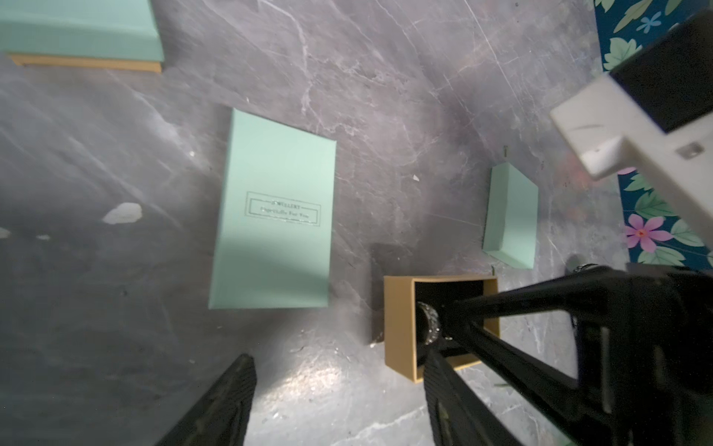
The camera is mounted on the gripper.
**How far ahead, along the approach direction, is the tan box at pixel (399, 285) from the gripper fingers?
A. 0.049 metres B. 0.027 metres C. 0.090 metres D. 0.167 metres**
A

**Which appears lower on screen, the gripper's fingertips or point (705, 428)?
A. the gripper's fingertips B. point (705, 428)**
B

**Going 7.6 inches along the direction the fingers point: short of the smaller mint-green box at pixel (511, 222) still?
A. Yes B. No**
B

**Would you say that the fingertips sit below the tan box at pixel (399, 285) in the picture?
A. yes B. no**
A

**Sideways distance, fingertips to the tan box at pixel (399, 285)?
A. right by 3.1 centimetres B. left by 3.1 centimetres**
A

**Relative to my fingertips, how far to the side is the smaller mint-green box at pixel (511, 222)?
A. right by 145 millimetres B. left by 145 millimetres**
A

